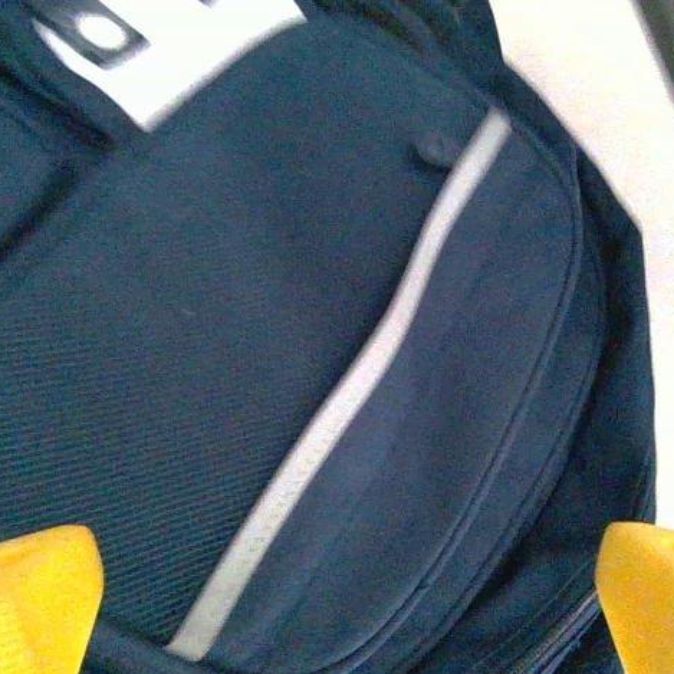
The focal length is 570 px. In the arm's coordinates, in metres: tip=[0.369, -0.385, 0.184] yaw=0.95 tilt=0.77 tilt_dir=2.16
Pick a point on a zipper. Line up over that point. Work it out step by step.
Zipper: at (555, 645)
Going straight down, the gripper lands at: (264, 530)
Offset right in the image ≈ 0.099 m
Offset up in the image ≈ -0.041 m
Image right, in the arm's axes = (cos(yaw), sin(yaw)) = (cos(0.95), sin(0.95)) = (0.582, 0.813)
Image up, in the arm's axes = (-sin(yaw), cos(yaw)) = (-0.813, 0.582)
Move = offset right * image right + offset up * image up = 0.099 * (0.582, 0.813) + (-0.041) * (-0.813, 0.582) = (0.091, 0.057) m
New position = tip + move = (0.369, -0.385) + (0.091, 0.057) = (0.460, -0.328) m
Length of the move = sqrt(0.091^2 + 0.057^2) = 0.107 m
Lined up to begin with (within 0.02 m)? 0.107 >= 0.02, so no
